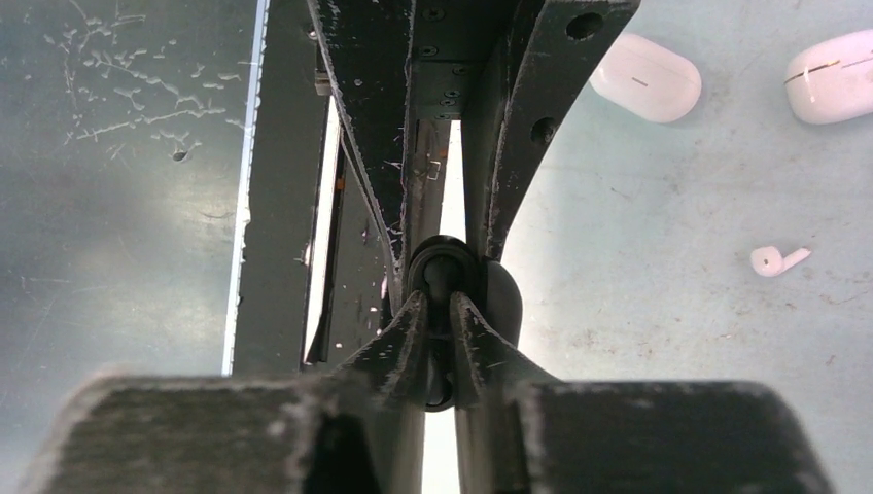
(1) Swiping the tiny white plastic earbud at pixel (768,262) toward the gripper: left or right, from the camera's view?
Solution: left
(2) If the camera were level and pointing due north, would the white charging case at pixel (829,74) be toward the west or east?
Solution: east
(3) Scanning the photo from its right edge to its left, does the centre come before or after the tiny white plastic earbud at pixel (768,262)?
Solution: after
